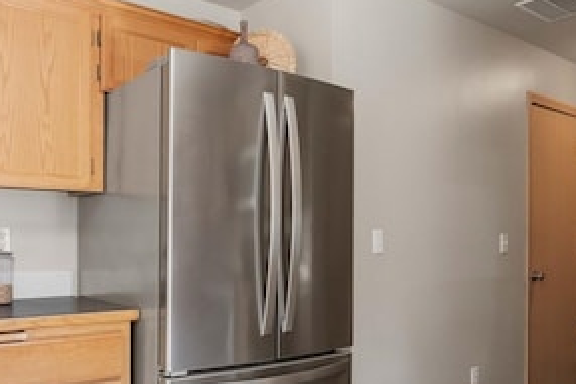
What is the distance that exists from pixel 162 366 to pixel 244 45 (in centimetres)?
145

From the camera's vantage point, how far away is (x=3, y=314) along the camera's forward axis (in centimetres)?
183

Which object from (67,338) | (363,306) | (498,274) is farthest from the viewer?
(498,274)

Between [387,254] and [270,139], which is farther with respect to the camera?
[387,254]

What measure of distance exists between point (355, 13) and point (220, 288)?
169 cm

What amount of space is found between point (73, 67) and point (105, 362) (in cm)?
124

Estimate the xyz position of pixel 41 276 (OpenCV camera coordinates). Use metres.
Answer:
(-1.14, 0.39, 2.39)

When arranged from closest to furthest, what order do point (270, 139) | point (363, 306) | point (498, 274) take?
point (270, 139) < point (363, 306) < point (498, 274)

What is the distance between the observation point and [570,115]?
4635 mm

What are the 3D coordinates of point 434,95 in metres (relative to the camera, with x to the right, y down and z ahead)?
(0.80, -0.53, 3.47)

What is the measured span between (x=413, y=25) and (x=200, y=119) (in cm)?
178

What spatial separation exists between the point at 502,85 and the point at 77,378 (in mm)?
3281

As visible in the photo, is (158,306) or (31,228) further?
(31,228)

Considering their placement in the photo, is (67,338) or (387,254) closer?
(67,338)

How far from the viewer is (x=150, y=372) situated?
1.96 metres

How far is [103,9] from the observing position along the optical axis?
7.94ft

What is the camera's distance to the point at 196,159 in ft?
6.65

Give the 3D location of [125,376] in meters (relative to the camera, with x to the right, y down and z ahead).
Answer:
(-0.63, 0.72, 2.01)

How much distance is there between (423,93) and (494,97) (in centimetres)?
75

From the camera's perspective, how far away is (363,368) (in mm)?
2865

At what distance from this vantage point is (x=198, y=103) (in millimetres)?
2047

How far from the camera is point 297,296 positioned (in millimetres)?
2272

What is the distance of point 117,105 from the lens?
2.29 m
